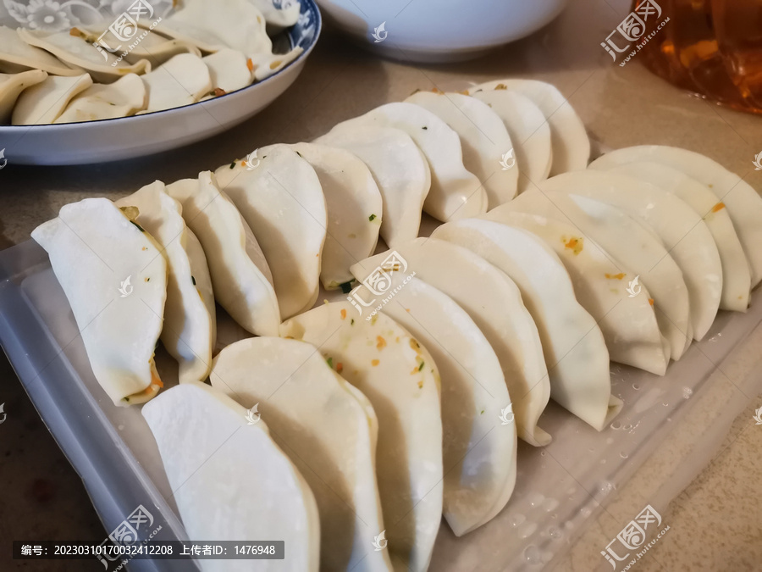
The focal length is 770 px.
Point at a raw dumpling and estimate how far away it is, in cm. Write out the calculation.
Location: (460, 400)
Edges: (381, 255), (495, 512)
Size in the image = √((495 − 381)² + (512 − 255)²) = 281 px
Physical size ≈ 7.8 cm
Depth = focal length × physical size / size in the image = 770 × 7.8 / 281 = 21.4 cm
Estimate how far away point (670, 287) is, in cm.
24.8
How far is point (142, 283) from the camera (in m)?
0.223
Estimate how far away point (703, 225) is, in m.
0.259
